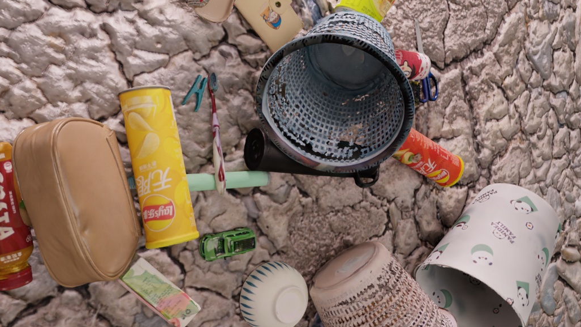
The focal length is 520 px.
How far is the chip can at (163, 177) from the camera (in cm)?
70.7
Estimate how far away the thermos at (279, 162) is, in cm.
87.2
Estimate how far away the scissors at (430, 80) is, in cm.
105.7
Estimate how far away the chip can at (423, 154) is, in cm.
101.1
